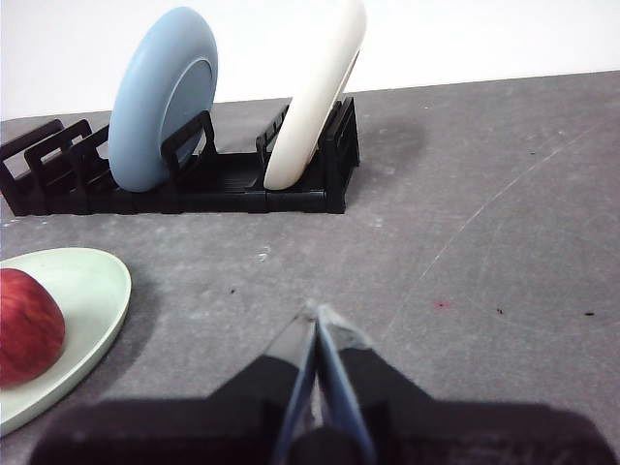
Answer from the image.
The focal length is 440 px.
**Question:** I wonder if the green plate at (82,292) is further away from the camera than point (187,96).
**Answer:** Nope.

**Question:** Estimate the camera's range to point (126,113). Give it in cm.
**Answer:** Roughly 37.3 centimeters.

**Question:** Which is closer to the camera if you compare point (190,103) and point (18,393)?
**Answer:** Point (18,393).

